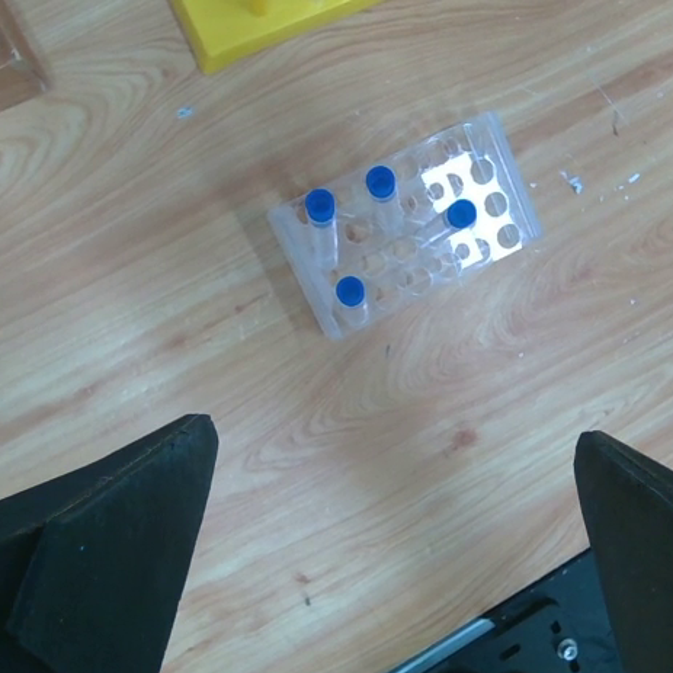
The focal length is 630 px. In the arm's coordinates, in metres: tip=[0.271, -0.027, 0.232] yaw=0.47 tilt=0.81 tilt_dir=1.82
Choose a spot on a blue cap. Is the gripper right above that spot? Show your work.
Blue cap: at (321, 202)
Where the gripper would land: (311, 351)
Offset right in the picture ≈ -0.004 m
Offset up in the picture ≈ 0.072 m
Picture right, in the arm's axes = (cos(yaw), sin(yaw)) = (cos(0.47), sin(0.47)) = (0.892, 0.453)
Picture up, in the arm's axes = (-sin(yaw), cos(yaw)) = (-0.453, 0.892)
Move = offset right × picture right + offset up × picture up = -0.004 × (0.892, 0.453) + 0.072 × (-0.453, 0.892) = (-0.036, 0.062) m
New position = tip + move = (0.271, -0.027) + (-0.036, 0.062) = (0.235, 0.035) m
Length of the move = √((-0.036)² + 0.062²) = 0.072 m
Lined up (within 0.02 m)? 0.072 ≥ 0.02, so no
